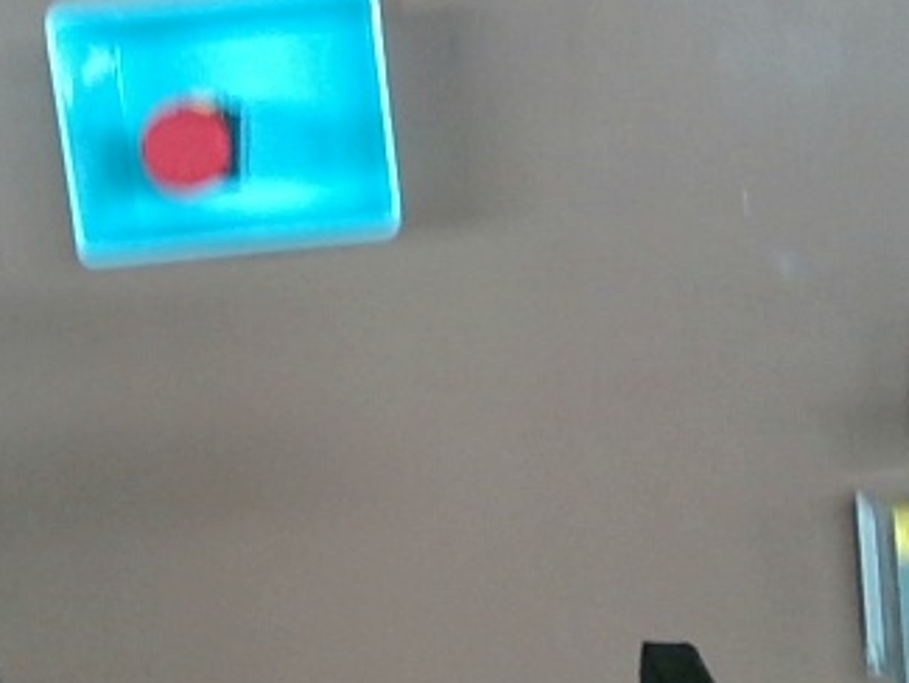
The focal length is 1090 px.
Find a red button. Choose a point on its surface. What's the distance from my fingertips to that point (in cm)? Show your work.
Where the fingertips would meet: at (326, 674), depth ≈ 16.4 cm
Red button: at (191, 138), depth ≈ 46.5 cm
Ahead = object depth - fingertip depth = 46.5 - 16.4 = 30.1 cm
Right of the fingertips ≈ -7.7 cm
Down from the fingertips ≈ -11.6 cm
Straight-line distance = sqrt(ahead^2 + right^2 + down^2) = sqrt(30.1^2 + (-7.7)^2 + (-11.6)^2) = 33.2 cm
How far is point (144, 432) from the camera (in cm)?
56.7
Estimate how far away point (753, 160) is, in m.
0.537
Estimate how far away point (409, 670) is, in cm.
58.1
